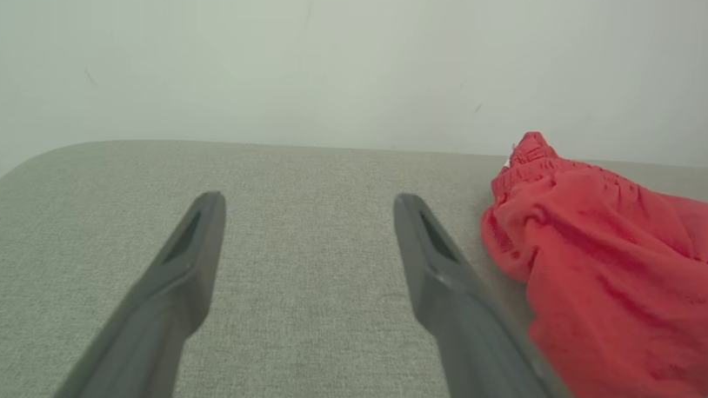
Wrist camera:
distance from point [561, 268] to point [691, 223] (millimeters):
145
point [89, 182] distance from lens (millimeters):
364
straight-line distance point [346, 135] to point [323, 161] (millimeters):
225
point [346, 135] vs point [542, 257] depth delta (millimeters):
415
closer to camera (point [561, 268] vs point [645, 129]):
point [561, 268]
